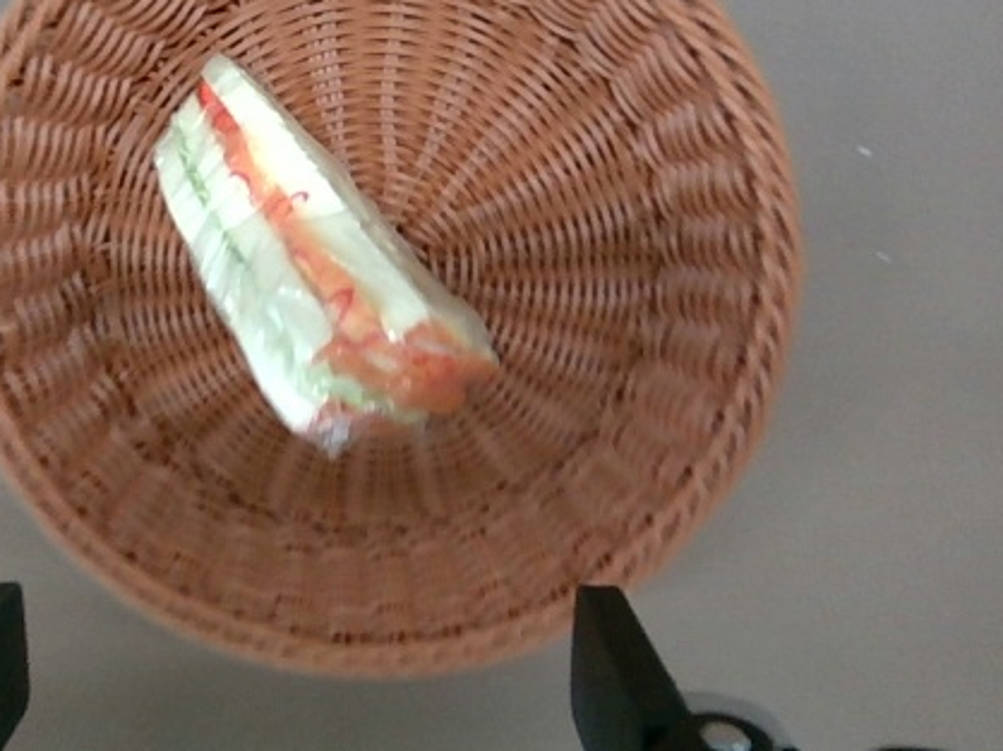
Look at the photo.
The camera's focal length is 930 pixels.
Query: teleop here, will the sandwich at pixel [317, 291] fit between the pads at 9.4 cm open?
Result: Yes.
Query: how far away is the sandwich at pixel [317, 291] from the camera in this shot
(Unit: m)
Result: 0.253 m.
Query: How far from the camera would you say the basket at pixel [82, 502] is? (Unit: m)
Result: 0.341 m.
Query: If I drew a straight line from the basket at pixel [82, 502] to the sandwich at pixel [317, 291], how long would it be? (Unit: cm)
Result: 14.9 cm.
